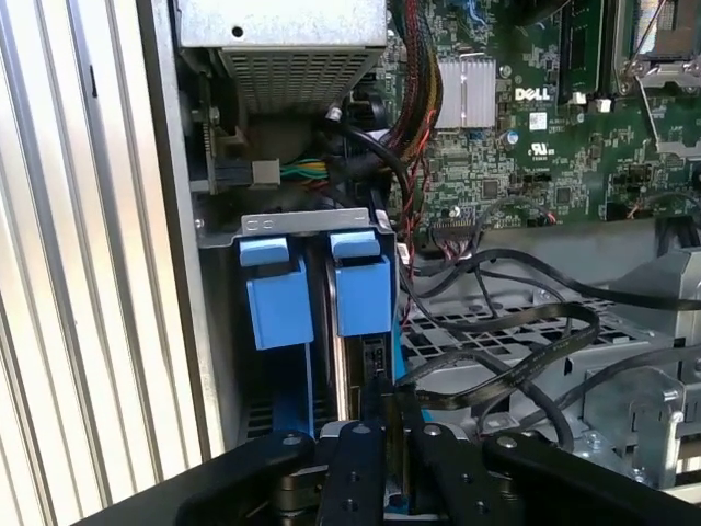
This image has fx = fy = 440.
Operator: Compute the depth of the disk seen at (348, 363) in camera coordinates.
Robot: 16.9 cm
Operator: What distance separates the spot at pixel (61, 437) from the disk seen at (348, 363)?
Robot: 25.7 cm
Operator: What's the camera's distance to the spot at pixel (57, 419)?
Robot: 30.0 cm
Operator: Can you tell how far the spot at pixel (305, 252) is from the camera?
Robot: 16.2 cm
